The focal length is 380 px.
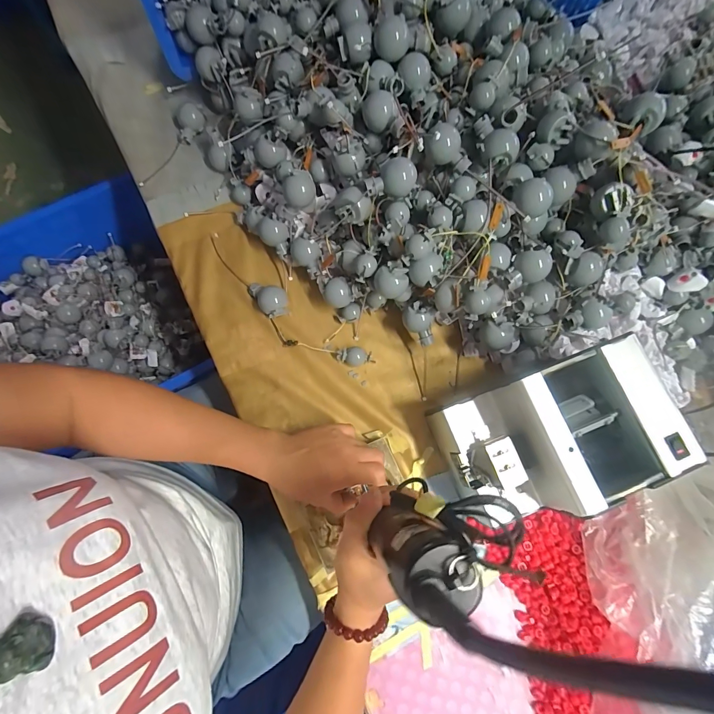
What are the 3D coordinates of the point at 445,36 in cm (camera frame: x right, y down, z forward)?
(10.6, -38.2, 44.7)

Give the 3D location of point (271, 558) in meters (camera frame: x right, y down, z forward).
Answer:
(-0.107, 0.252, 0.470)

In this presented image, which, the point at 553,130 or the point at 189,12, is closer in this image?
the point at 553,130

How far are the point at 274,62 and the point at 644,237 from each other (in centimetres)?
50.3

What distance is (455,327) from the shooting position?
49.4 centimetres

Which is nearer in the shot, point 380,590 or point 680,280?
point 380,590

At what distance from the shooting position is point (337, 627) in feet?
0.935

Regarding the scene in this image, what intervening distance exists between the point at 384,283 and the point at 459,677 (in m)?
0.428

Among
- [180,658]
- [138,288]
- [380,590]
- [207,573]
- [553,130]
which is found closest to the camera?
[180,658]

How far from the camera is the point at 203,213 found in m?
0.525

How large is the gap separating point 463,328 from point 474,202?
15.9 centimetres

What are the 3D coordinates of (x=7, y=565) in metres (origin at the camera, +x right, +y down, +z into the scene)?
(-0.176, 0.105, 0.189)

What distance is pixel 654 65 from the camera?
0.645 m

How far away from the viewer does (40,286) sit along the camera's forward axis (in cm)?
75.9

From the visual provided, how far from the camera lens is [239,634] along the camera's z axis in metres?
0.451

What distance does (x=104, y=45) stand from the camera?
61.9 centimetres

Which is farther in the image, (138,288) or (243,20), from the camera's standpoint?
(138,288)

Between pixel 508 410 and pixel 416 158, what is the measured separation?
0.938ft

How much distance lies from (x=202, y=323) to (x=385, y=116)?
31.7 centimetres

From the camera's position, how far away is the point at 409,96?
413 millimetres

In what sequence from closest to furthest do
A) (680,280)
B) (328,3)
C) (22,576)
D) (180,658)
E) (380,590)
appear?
(22,576)
(180,658)
(380,590)
(328,3)
(680,280)

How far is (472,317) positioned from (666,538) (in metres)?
0.279

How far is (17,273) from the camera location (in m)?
0.764
